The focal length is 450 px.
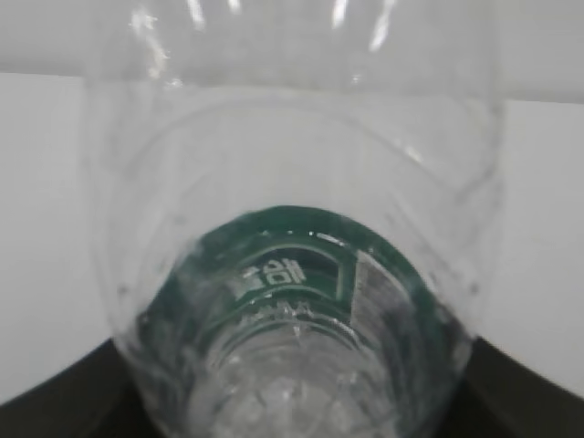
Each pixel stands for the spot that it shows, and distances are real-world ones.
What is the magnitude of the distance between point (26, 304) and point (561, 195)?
28.6 centimetres

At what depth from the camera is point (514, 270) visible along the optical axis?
218mm

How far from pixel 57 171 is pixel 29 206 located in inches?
1.31

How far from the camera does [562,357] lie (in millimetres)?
182

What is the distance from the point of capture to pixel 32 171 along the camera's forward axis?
26.6cm

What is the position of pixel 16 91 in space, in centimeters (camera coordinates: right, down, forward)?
(-21.0, -8.4, 34.3)

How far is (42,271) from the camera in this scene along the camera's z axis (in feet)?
0.677

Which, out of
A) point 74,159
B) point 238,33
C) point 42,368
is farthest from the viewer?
point 238,33

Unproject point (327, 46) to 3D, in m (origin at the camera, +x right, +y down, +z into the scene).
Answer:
(0.026, -0.121, 0.347)

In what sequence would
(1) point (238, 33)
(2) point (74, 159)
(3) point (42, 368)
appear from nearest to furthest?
1. (3) point (42, 368)
2. (2) point (74, 159)
3. (1) point (238, 33)

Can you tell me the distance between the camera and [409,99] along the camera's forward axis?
347 mm

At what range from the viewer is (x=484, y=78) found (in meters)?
0.348

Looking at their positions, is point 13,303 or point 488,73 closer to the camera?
point 13,303

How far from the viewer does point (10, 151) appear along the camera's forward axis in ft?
0.922

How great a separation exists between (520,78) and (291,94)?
0.186m

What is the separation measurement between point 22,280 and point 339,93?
0.807 ft

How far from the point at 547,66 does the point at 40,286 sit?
0.377 m

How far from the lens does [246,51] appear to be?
1.137 ft

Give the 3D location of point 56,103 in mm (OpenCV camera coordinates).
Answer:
(-174, -73, 331)

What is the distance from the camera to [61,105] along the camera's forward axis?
1.080 feet

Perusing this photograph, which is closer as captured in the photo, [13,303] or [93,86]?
[13,303]

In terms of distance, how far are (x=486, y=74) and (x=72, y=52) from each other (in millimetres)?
327
